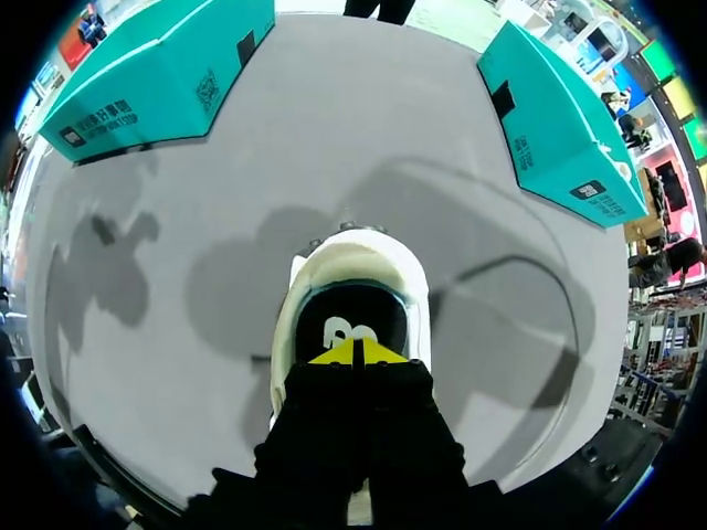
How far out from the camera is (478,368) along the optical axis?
208 millimetres

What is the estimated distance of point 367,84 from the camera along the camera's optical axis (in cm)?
24.7

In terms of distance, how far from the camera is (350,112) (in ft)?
0.766

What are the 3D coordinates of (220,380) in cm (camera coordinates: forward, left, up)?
(16.6, 12.8, -11.7)

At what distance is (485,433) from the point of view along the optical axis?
195 mm

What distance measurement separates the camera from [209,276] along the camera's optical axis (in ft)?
0.594

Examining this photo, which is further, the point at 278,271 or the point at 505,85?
the point at 505,85

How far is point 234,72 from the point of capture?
20.5cm

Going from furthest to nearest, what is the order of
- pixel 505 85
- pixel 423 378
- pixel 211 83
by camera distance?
pixel 505 85
pixel 211 83
pixel 423 378

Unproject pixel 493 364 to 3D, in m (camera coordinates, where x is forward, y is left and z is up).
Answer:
(0.211, -0.151, -0.125)

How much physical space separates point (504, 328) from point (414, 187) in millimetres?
188

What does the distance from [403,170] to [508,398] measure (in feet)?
0.997

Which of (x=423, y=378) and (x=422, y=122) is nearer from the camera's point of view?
(x=423, y=378)

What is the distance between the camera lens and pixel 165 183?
18.4 centimetres

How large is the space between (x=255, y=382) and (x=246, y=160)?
213 mm

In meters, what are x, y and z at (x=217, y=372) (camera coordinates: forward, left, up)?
(0.167, 0.131, -0.109)

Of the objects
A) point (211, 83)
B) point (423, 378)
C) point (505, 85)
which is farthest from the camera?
point (505, 85)

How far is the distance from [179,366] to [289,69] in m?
0.377

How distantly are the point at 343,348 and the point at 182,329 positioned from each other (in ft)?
0.584

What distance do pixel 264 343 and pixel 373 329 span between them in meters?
0.121

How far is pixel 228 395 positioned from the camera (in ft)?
0.538

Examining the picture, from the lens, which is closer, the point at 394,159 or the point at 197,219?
the point at 197,219

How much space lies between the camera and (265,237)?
7.72 inches
